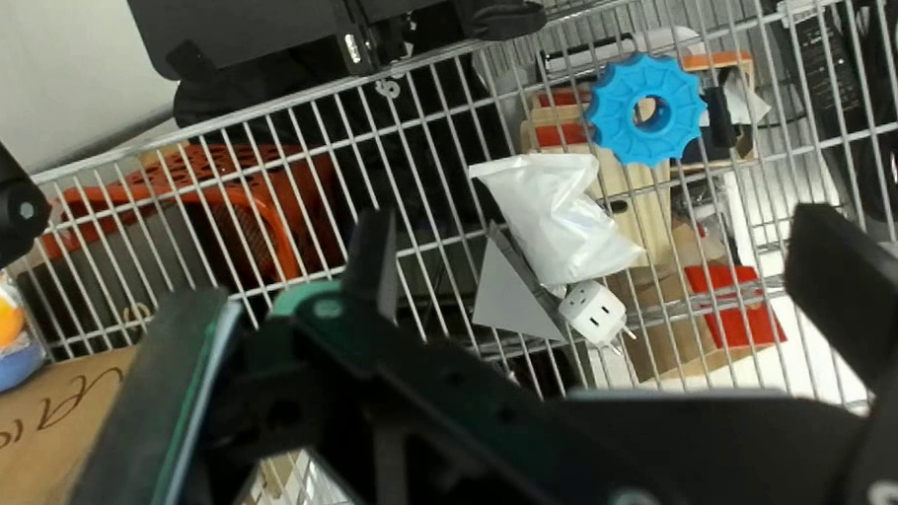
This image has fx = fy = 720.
Width-wise, the white plug adapter @ (x=593, y=311) comes in at 53 millimetres.
The white plug adapter @ (x=593, y=311) has a depth from the camera of 592 millimetres.
